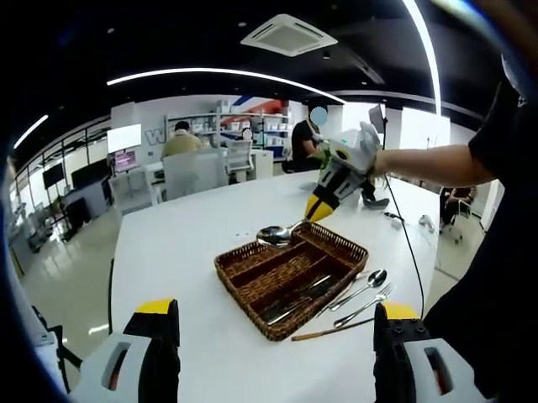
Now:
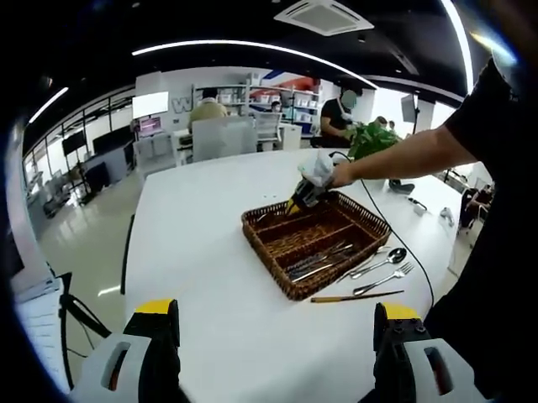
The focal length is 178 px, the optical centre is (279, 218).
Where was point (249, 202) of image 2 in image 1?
[222, 242]
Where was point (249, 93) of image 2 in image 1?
[220, 121]
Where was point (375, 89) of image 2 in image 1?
[343, 104]
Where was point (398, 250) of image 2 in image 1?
[378, 273]
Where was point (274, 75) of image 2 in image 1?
[243, 101]
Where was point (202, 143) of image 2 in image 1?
[174, 179]
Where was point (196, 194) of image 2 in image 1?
[170, 237]
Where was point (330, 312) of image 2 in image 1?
[312, 348]
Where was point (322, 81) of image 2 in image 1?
[290, 103]
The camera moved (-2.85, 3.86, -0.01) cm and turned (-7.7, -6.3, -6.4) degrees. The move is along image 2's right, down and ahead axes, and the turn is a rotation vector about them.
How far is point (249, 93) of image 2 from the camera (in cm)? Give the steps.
In image 1: (220, 121)
Lens distortion: too large to triangulate
Depth by eye ~ 363.6 cm
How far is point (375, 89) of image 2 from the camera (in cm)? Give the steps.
In image 1: (343, 104)
Lens distortion: too large to triangulate
Depth by eye ~ 381.9 cm
